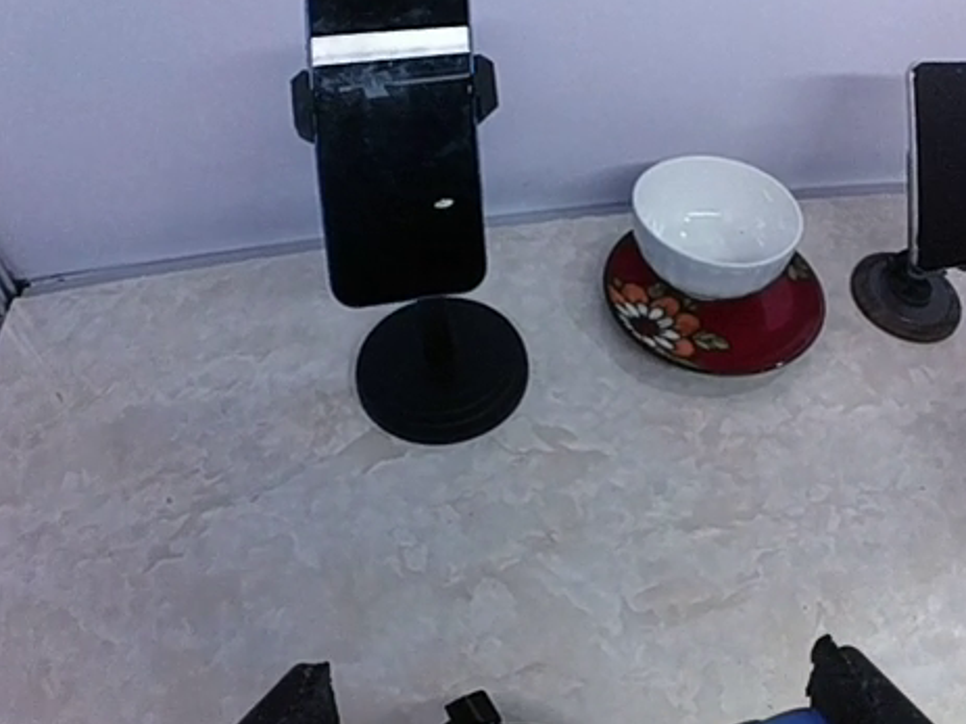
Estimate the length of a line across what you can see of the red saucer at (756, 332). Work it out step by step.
Physical size: about 15.3 cm
Edge pixels: (605, 295), (823, 322)
Apparent size = sqrt((823 - 605)^2 + (322 - 295)^2) = 220 px
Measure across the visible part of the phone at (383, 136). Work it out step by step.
Physical size: about 6.9 cm
Edge pixels: (315, 142), (475, 130)
Apparent size = sqrt((475 - 315)^2 + (142 - 130)^2) = 160 px
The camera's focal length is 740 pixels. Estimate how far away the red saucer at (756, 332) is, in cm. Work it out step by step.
Depth = focal length * physical size / apparent size = 740 * 15.3 / 220 = 51.5 cm
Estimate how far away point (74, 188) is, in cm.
50.1
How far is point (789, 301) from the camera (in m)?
0.511
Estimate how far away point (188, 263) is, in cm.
56.2
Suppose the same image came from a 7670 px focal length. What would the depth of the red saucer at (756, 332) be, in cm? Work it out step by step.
Depth = focal length * physical size / apparent size = 7670 * 15.3 / 220 = 533.4 cm
